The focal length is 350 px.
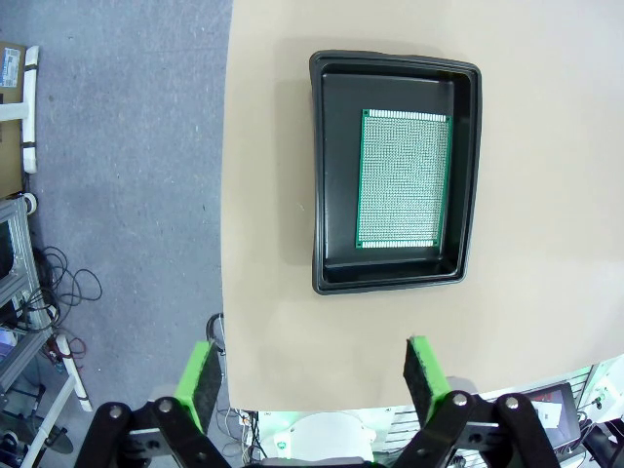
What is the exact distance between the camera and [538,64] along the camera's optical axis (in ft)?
0.863

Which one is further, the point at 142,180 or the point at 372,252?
the point at 142,180

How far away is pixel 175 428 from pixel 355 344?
0.279 meters

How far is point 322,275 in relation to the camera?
0.284 m

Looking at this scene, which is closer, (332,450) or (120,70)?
(332,450)

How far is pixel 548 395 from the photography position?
0.615 m

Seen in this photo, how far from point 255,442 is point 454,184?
1.873 ft

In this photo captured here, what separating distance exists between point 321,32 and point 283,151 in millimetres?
102

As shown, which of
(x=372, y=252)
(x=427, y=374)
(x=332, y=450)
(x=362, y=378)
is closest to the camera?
(x=427, y=374)

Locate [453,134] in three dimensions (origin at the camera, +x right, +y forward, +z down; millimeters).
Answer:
(123, 278, -90)

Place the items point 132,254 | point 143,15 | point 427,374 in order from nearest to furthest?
point 427,374 → point 143,15 → point 132,254

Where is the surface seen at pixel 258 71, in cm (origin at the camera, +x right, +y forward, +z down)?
(-4.2, 25.2, -13.1)

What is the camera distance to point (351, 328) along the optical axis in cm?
33.9

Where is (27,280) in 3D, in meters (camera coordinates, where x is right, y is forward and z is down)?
(-1.087, 1.018, 0.160)

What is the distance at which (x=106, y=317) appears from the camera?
4.230ft

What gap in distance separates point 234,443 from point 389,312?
164.1 cm

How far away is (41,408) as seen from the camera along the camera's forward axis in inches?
56.56

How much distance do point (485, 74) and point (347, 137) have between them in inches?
5.65

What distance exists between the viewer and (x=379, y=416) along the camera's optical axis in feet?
1.870

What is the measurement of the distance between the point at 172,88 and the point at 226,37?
24.3 centimetres

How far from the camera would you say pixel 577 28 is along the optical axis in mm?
249

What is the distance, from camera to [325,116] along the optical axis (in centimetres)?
26.6

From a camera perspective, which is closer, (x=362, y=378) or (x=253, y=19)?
(x=253, y=19)
